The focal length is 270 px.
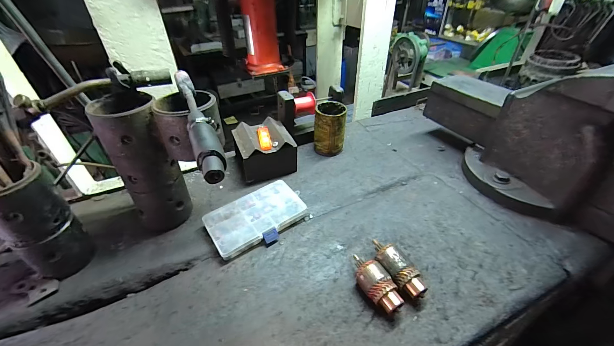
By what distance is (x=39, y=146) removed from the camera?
0.436 metres

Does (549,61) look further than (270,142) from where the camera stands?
Yes

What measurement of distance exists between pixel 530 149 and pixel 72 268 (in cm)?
82.3

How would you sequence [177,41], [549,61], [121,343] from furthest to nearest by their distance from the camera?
1. [177,41]
2. [549,61]
3. [121,343]

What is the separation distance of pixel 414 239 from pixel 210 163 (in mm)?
385

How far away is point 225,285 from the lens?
1.388 ft

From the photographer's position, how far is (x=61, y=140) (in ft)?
1.622

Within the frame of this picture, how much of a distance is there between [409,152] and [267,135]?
38.2 cm

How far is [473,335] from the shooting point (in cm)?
36.1

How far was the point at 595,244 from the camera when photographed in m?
0.466

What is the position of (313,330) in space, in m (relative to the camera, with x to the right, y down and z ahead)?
(0.009, 0.218, 0.374)

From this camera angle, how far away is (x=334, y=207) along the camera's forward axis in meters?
0.550

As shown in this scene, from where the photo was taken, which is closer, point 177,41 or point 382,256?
point 382,256

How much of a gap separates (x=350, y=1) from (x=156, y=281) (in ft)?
3.409

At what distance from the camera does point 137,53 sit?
59.9cm

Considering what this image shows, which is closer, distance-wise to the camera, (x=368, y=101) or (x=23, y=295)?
(x=23, y=295)

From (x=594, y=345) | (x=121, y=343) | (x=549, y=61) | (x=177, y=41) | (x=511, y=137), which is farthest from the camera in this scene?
(x=177, y=41)

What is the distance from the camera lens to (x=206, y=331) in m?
0.379

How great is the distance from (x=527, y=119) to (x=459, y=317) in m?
0.373

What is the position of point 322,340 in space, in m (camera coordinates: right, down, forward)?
(0.021, 0.226, 0.363)

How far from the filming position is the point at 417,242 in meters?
0.481

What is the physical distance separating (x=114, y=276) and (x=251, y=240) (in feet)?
0.740

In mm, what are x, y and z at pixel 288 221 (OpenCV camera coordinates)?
(-35, 90, 499)
